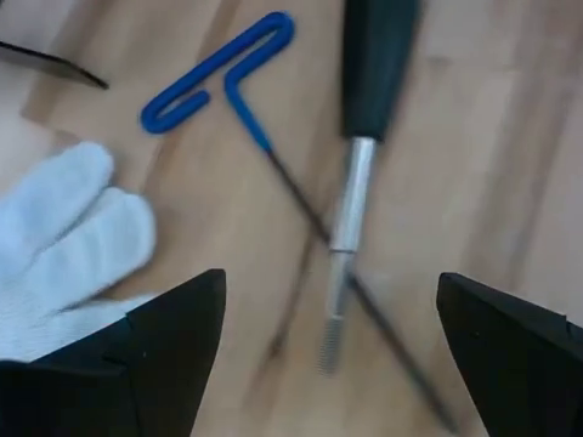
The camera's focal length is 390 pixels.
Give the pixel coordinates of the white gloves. (x=15, y=262)
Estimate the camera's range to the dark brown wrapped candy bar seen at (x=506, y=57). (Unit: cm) I don't see the dark brown wrapped candy bar anywhere in the frame.
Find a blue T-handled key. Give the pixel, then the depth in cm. (x=228, y=79), 16.8 cm
